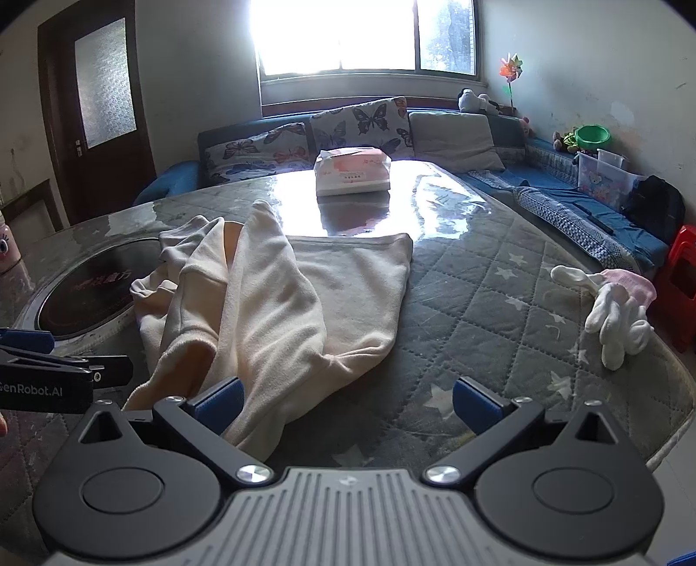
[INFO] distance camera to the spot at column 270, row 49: 196.5 cm
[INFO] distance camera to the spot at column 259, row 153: 162.7 cm
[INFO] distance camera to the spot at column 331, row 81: 213.3 cm
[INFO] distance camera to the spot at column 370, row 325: 23.2 cm
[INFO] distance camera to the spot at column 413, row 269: 30.0 cm
